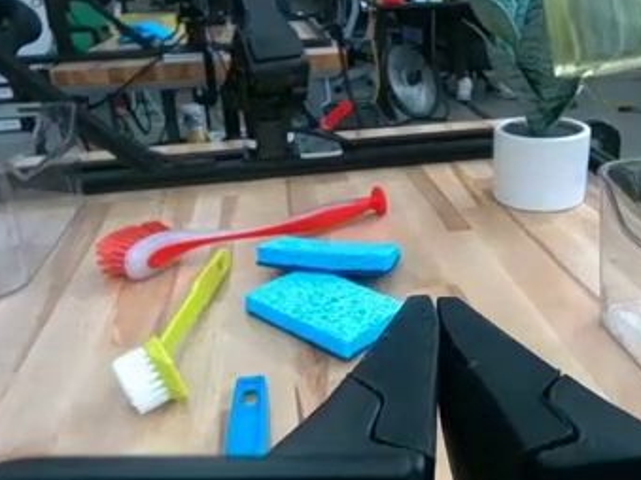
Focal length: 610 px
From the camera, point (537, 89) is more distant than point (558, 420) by 49.5 centimetres.
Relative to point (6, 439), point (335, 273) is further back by 12.4 centimetres.
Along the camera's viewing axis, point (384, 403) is 6.8 centimetres out.
